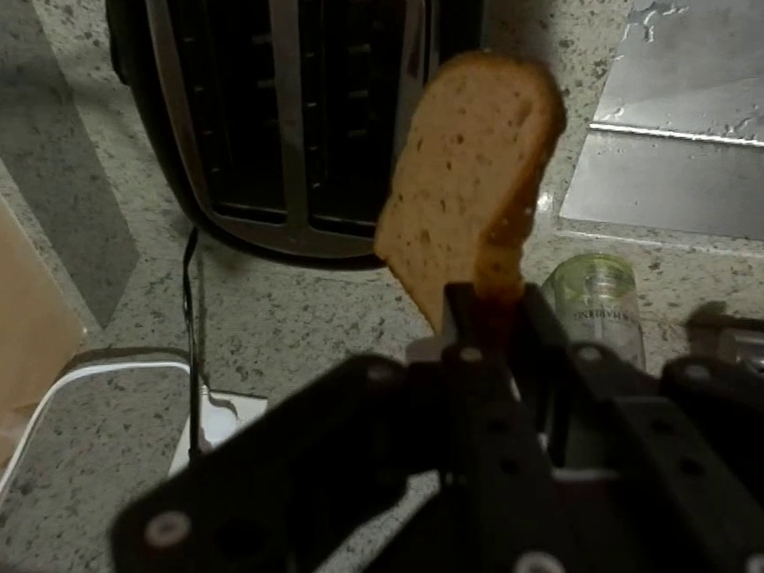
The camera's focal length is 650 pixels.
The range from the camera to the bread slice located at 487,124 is 15.5 cm.
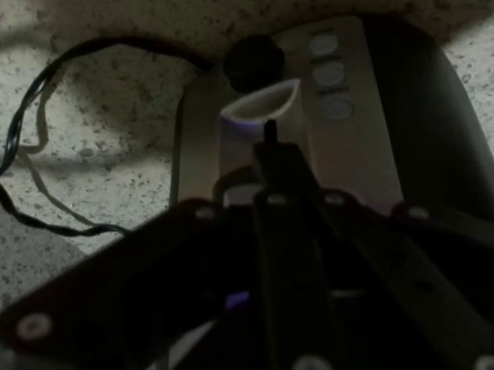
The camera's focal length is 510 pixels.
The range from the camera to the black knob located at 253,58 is 23.8 cm.
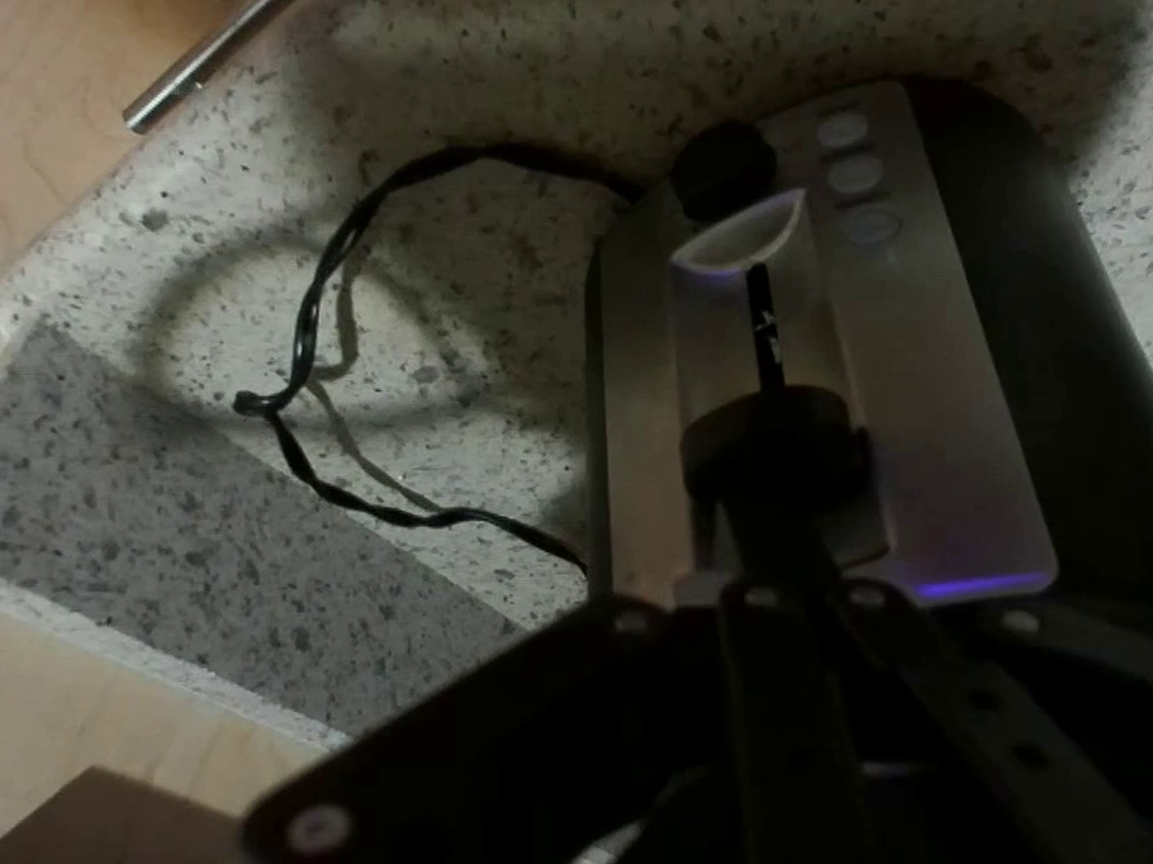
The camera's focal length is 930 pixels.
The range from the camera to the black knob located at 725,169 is 25.2 cm.
